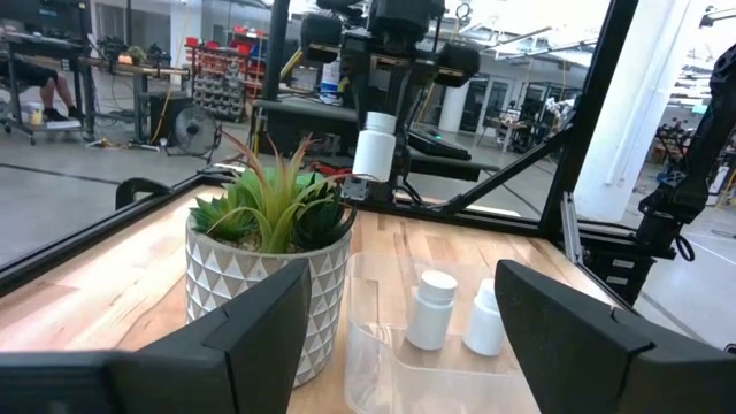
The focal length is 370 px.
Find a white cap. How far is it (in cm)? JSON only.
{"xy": [438, 285], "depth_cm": 36.7}
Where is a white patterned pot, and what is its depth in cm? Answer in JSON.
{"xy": [225, 269], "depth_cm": 26.0}
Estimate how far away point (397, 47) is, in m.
0.375
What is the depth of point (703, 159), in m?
0.729
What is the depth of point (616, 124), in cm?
333.2
